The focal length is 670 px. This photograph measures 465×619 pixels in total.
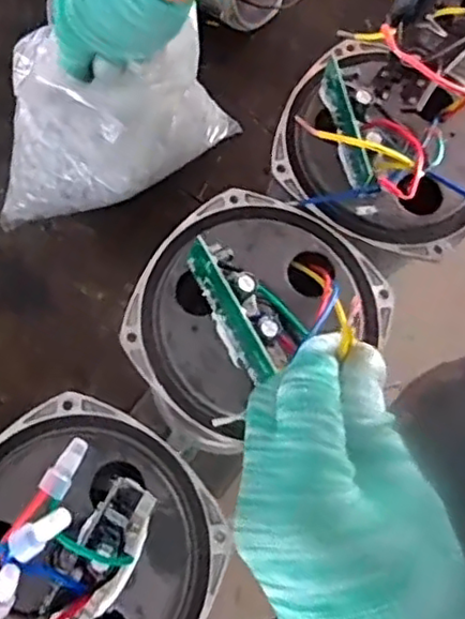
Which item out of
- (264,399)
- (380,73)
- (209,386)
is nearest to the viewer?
(264,399)

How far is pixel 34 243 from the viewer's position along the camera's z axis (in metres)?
0.602

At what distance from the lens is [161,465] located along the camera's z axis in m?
0.355

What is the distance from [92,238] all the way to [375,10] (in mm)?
386

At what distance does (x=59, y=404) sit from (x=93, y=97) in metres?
0.234

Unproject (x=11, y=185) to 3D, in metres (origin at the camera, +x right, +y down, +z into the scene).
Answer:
(-0.200, -0.114, 0.585)

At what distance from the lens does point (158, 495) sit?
34.9 centimetres

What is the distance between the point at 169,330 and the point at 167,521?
9.4 centimetres

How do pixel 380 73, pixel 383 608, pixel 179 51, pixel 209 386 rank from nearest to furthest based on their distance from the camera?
pixel 383 608 < pixel 209 386 < pixel 380 73 < pixel 179 51

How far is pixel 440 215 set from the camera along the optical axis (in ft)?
1.281

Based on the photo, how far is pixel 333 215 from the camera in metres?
0.392

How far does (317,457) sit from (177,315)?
0.135 meters

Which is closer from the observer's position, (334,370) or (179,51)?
(334,370)

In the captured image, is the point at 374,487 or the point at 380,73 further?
the point at 380,73

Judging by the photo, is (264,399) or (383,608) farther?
(264,399)

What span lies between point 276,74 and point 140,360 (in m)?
0.427

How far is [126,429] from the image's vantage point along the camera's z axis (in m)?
0.359

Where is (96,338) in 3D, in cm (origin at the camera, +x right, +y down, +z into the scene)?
(-12.0, 2.2, 59.2)

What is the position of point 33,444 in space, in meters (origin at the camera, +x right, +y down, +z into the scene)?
(-0.102, 0.066, 0.350)

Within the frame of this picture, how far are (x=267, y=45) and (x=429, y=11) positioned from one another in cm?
28.3

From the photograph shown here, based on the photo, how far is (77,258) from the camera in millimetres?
603

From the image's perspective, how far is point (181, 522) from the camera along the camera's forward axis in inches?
13.74

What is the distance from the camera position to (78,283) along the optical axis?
1.969 ft
